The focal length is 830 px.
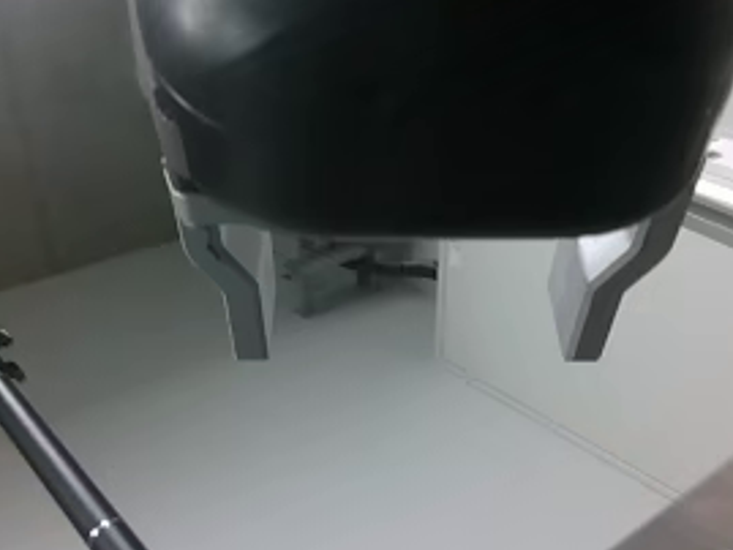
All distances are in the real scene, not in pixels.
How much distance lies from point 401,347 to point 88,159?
1.077 m

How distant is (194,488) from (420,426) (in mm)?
506

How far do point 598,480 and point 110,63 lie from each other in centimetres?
169.1

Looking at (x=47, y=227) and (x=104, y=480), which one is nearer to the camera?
(x=104, y=480)

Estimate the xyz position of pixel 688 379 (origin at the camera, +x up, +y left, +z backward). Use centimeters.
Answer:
(-18.4, -56.3, -146.3)

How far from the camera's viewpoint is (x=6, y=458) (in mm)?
1763

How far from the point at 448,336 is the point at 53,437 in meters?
1.371

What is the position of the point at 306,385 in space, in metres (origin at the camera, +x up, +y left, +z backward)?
(-0.264, 0.143, -1.970)

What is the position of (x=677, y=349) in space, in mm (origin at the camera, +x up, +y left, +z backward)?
(-131, -542, -1460)

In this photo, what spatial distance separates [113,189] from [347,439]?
118.2cm

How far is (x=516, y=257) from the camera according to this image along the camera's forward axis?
5.638 ft

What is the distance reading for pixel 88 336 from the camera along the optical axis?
7.123 feet

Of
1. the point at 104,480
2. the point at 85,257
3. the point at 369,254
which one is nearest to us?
the point at 104,480

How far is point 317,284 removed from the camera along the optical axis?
2.247 metres

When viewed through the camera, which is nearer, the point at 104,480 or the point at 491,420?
the point at 104,480

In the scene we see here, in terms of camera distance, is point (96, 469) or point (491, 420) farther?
point (491, 420)

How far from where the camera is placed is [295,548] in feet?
4.925

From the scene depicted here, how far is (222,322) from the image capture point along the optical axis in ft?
7.341

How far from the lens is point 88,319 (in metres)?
2.251

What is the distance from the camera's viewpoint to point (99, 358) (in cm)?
207.9

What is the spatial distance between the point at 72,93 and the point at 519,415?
4.867 ft

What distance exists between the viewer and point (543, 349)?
5.718ft

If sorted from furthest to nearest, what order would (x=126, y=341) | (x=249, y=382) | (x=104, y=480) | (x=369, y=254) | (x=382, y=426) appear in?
(x=369, y=254) → (x=126, y=341) → (x=249, y=382) → (x=382, y=426) → (x=104, y=480)
